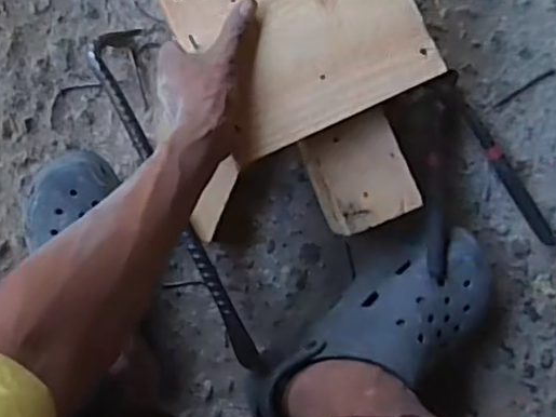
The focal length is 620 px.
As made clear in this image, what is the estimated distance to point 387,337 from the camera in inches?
24.24

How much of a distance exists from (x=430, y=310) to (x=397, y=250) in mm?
74

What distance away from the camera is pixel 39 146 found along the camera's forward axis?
0.67 m

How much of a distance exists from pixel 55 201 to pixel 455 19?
1.565 feet

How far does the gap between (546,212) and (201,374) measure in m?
0.42

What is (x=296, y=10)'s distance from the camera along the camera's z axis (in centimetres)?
57.1

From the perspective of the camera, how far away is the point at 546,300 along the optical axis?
732 millimetres

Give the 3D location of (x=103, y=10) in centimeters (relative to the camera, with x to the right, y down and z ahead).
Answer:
(-20.0, -22.6, 67.7)

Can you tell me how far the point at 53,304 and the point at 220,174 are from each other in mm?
311

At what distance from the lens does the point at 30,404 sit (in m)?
0.30

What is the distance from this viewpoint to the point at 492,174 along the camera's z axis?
2.380 feet

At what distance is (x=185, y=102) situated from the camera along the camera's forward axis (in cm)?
52.7

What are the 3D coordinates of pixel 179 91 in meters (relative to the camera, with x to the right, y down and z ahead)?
(-0.088, -0.103, 0.536)

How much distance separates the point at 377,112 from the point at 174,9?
218 millimetres

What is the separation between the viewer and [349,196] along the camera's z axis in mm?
623

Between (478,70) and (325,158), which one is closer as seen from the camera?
(325,158)

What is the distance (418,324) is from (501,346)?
0.16 m

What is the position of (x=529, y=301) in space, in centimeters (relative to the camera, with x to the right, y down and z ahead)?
(26.4, 10.0, 73.2)

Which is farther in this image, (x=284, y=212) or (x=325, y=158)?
(x=284, y=212)

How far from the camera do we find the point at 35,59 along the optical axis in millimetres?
668
